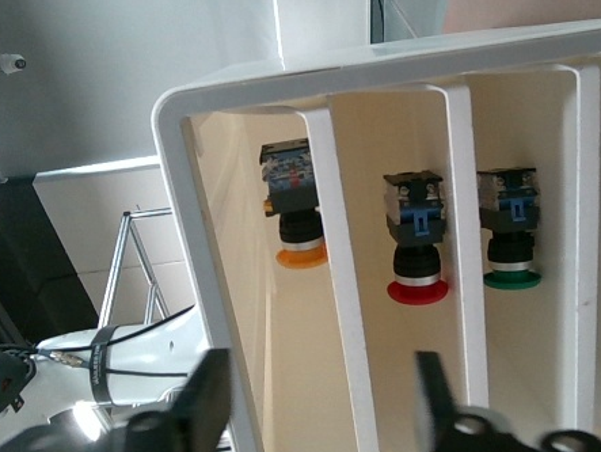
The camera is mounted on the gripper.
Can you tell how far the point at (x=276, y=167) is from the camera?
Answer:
31.4 cm.
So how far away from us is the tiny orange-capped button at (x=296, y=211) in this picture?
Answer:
32.2 cm.
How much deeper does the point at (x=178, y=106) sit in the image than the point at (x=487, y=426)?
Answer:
11.1 cm.
